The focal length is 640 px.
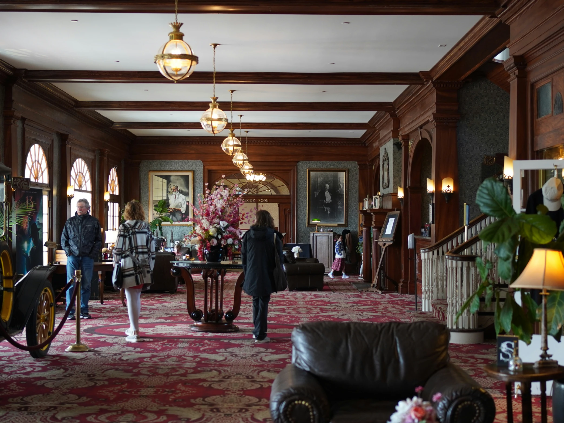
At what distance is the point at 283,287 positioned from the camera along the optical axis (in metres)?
7.57

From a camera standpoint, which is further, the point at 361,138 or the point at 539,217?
the point at 361,138

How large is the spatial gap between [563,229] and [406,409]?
2343 millimetres

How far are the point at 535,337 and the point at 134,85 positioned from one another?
9106 mm

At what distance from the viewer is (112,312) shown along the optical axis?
33.3 feet

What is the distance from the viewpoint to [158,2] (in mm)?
7104

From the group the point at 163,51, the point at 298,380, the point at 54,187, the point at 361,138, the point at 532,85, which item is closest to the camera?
the point at 298,380

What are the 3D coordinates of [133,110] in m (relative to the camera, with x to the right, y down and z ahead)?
(-3.19, -2.18, 13.92)

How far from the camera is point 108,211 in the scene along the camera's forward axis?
56.4ft

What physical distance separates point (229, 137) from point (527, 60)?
240 inches

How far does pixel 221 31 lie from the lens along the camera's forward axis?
8.52 meters

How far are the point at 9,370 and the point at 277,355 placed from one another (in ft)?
8.62

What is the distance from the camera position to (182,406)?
4.86 m

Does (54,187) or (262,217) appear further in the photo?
(54,187)

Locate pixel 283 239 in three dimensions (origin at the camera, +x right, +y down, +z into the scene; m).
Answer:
(0.06, 0.87, 19.91)

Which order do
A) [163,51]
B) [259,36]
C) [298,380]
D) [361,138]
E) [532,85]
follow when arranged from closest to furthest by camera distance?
1. [298,380]
2. [163,51]
3. [532,85]
4. [259,36]
5. [361,138]

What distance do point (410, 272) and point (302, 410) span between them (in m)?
10.5

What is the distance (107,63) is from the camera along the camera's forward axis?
1039 centimetres

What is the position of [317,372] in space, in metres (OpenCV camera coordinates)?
(0.20, 0.93, 3.71)

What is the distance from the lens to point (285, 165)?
1966 cm

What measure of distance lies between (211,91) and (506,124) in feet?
18.2

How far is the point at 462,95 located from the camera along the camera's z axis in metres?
11.1

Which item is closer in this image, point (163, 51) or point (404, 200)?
point (163, 51)
